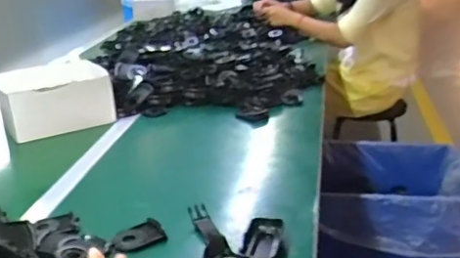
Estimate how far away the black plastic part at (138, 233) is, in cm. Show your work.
Edge pixels: (111, 247), (160, 224)
Actual size ≈ 8.4 cm
Apparent size = √((160 - 111)² + (247 - 224)²) = 54 px
Focal length ≈ 560 px
Depth = focal length × actual size / apparent size = 560 × 8.4 / 54 = 87.1 cm
